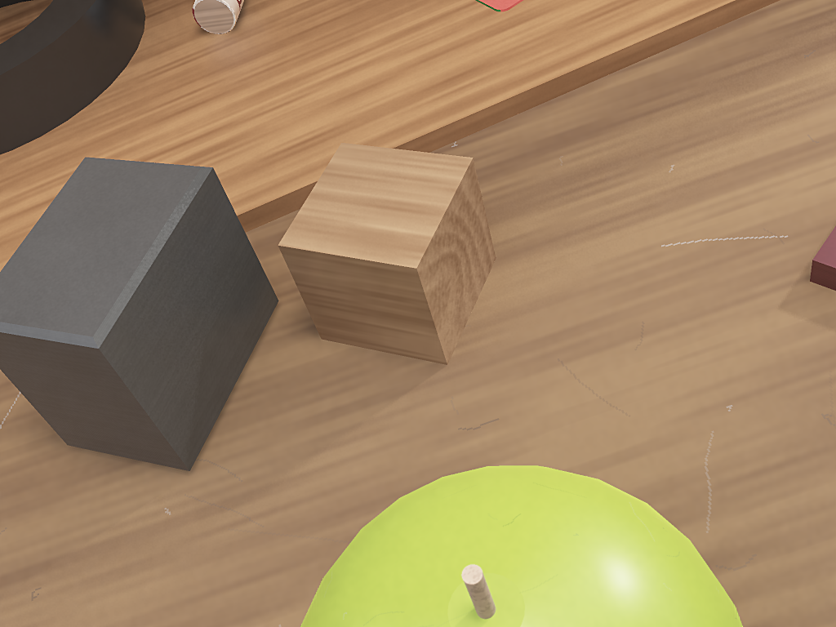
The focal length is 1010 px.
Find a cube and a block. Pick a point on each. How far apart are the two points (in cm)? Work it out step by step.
Cube: at (392, 250), depth ≈ 21.2 cm
Block: at (133, 309), depth ≈ 20.1 cm
Gap across the image ≈ 5.3 cm
Depth gap = 21.2 - 20.1 = 1.1 cm
Distance = √(gap across the image² + depth gap²) = √(5.3² + 1.1²) = 5.4 cm
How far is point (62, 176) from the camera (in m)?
0.299
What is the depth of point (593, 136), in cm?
27.1
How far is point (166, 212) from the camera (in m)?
0.212
